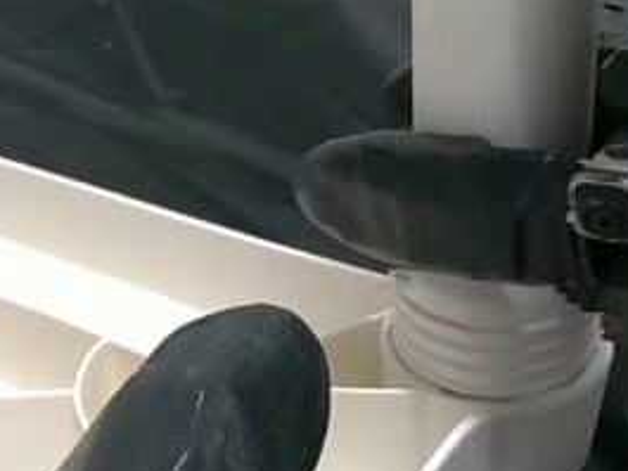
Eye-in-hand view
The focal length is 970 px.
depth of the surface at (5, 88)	44.8 cm
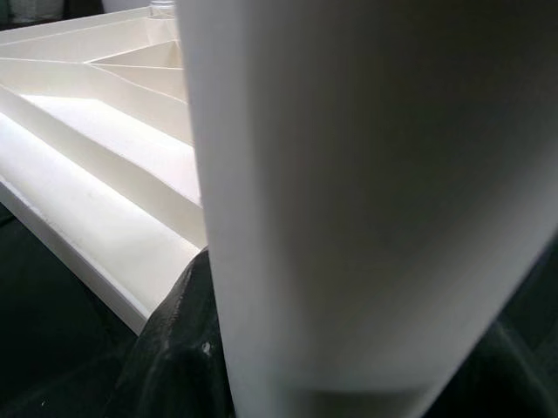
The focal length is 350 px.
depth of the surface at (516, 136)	4.7 cm
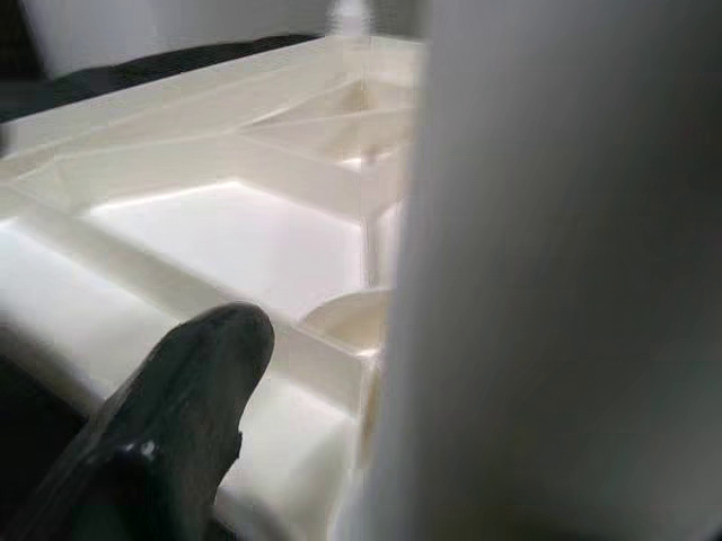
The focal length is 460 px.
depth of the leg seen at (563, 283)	6.0 cm
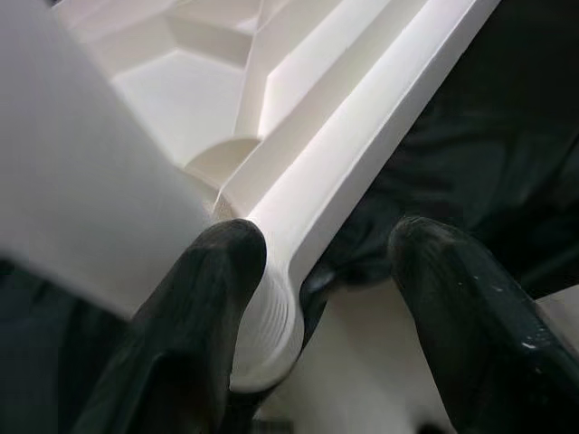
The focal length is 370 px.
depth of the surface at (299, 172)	16.2 cm
